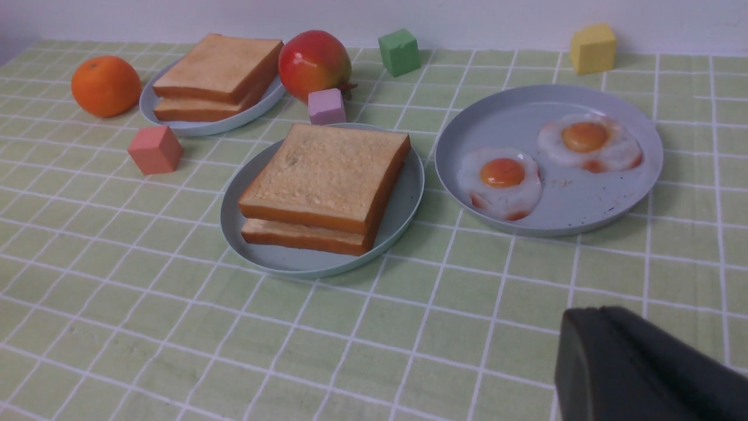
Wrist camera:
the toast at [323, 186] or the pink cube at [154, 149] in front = toast
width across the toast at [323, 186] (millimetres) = 115
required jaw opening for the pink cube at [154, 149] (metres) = 0.05
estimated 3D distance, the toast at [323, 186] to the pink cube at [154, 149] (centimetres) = 22
